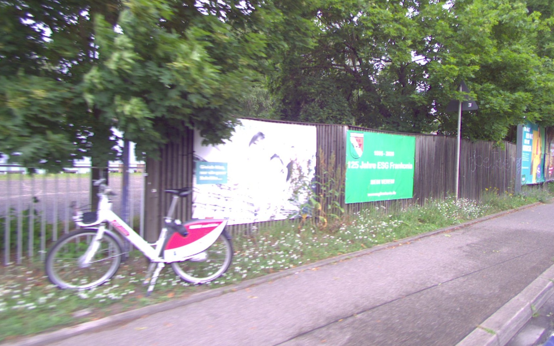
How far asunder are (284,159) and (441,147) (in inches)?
212

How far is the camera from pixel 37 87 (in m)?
4.11

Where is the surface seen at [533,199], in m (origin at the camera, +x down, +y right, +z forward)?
(0.84, 8.41, 11.49)

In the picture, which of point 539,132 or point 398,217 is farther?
point 539,132

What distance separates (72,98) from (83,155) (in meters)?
0.80

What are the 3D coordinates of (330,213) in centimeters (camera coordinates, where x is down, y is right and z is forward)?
(70, 97, 635)

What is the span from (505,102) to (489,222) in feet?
9.40

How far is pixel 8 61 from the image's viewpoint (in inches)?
182

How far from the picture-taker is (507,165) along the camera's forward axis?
12026 millimetres

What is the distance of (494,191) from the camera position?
1138 centimetres

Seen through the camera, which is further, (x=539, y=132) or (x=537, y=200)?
(x=539, y=132)

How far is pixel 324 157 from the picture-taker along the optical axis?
6.93m

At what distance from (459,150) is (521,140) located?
610 centimetres

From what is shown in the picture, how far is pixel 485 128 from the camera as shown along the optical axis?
9545 mm

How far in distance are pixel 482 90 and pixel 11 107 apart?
393 inches

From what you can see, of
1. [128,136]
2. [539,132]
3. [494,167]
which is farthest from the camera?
[539,132]

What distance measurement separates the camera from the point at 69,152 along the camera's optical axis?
3.95m

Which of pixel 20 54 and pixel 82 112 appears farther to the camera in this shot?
pixel 20 54

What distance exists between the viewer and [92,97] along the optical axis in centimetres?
388

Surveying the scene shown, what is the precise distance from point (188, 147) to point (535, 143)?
14.6 meters

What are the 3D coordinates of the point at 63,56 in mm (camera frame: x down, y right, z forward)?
(-1257, -2385, 3922)

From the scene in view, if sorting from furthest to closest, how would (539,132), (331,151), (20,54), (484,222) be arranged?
(539,132) → (484,222) → (331,151) → (20,54)

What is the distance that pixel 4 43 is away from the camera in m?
3.77
